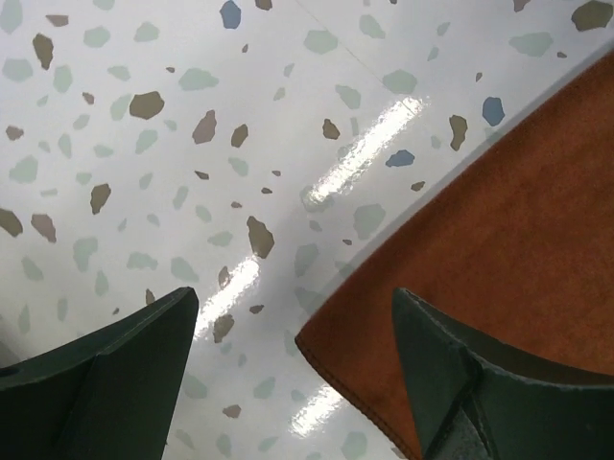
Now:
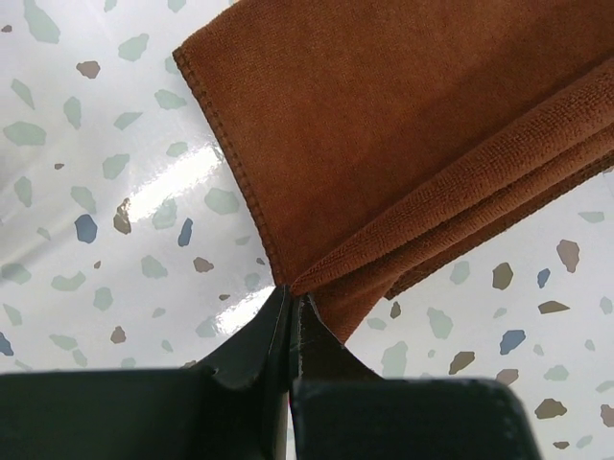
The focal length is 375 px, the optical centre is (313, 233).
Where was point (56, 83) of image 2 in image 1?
[208, 427]
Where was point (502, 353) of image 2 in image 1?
out of view
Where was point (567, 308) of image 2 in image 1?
out of view
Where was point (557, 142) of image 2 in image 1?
out of view
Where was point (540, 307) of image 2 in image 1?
out of view
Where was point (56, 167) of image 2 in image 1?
out of view
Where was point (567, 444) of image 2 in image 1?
out of view
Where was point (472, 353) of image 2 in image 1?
out of view
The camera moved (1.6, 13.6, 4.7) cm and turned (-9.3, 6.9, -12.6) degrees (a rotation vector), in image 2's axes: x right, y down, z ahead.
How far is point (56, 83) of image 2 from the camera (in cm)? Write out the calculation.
In image 1: (208, 427)
Lens distortion: small
Corrected for the turn = (208, 427) rotated by (9.3, -6.9, 12.6) degrees = (133, 331)
Disparity in y = 331 − 83 = 248 px
Pixels from centre = 331 − 233 = 98 px
Depth = (focal length × move down − pixels from centre × move ahead) / disparity = (375 × 13.6 − 98 × 4.7) / 248 = (5100 − 460.6) / 248 = 4639.4 / 248 = 18.7 cm
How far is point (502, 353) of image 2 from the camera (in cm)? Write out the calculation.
In image 1: out of view, so can't triangulate
Estimated depth ≈ 22.3 cm
